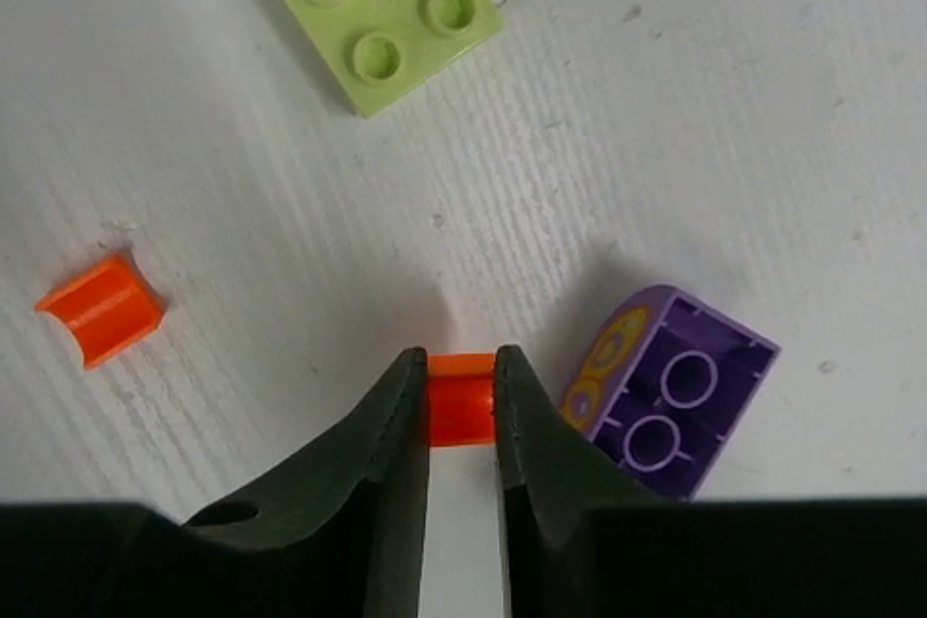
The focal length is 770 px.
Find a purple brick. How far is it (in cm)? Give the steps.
Position in the image: (657, 395)
Edge pixels: (593, 345), (732, 427)
Apparent size = √((732 − 593)² + (427 − 345)²) = 161 px
True size ≈ 3.5 cm
Distance from the camera = focal length × true size / apparent size = 770 × 3.5 / 161 = 16.7 cm
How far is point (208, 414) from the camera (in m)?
0.162
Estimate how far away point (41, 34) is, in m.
0.139
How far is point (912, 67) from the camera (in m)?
0.186
